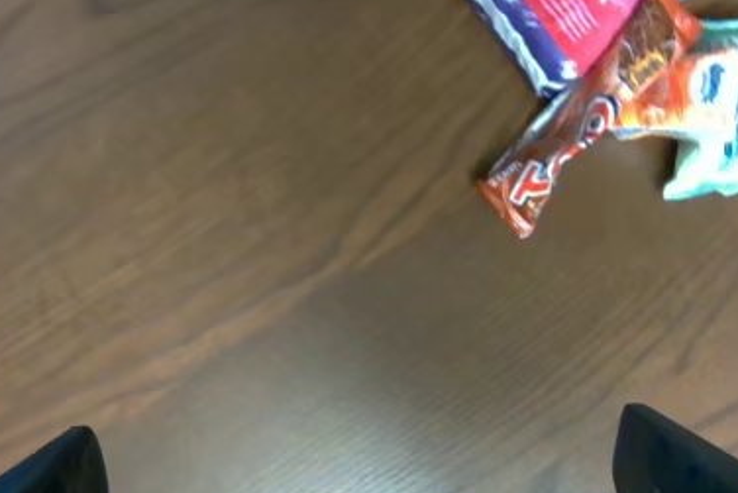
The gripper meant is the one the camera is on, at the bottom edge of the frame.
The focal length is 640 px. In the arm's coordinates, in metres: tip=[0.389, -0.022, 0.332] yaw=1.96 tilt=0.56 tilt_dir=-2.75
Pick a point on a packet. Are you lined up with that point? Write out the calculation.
Packet: pixel (660, 32)
Where the gripper would land: (345, 354)
Offset right in the image ≈ 0.193 m
Offset up in the image ≈ 0.201 m
Image right, in the arm's axes = (cos(yaw), sin(yaw)) = (cos(1.96), sin(1.96)) = (-0.379, 0.925)
Image up, in the arm's axes = (-sin(yaw), cos(yaw)) = (-0.925, -0.379)
Move = offset right × image right + offset up × image up = 0.193 × (-0.379, 0.925) + 0.201 × (-0.925, -0.379) = (-0.259, 0.102) m
Goal = tip + move = (0.389, -0.022) + (-0.259, 0.102) = (0.130, 0.080) m
Distance to move = √((-0.259)² + 0.102²) = 0.278 m
Lined up (within 0.02 m)? 0.278 ≥ 0.02, so no
